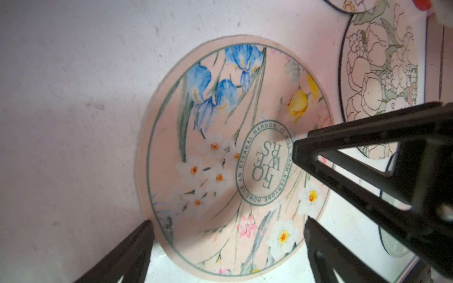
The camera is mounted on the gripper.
I need the approach-axis distance from the fingertips to the pink floral coaster at pixel 228,198. (Unit: mm) Use a full sentence. The axial distance from the jaws to the pink floral coaster at pixel 228,198 is 24 mm.
